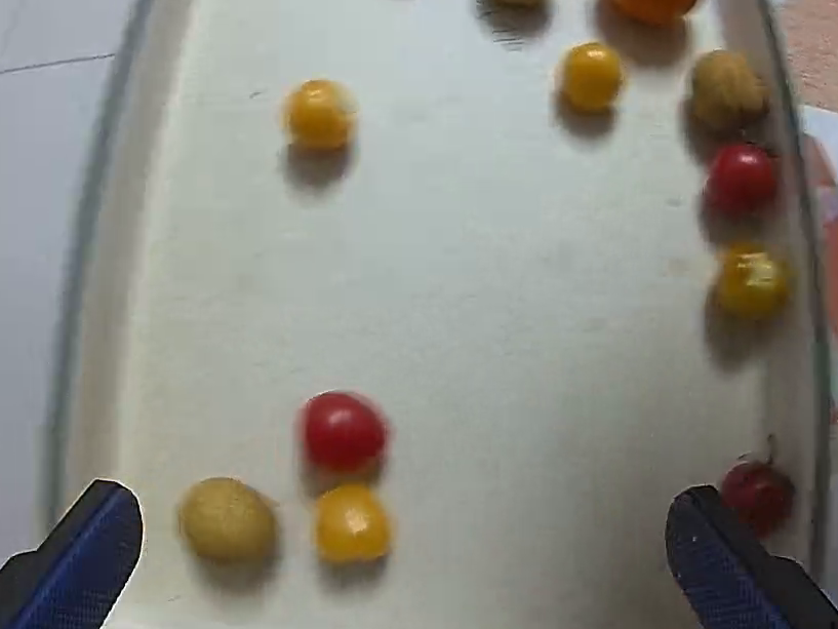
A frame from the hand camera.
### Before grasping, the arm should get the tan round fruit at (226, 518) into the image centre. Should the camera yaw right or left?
left

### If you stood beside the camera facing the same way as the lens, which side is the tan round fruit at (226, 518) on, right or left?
left

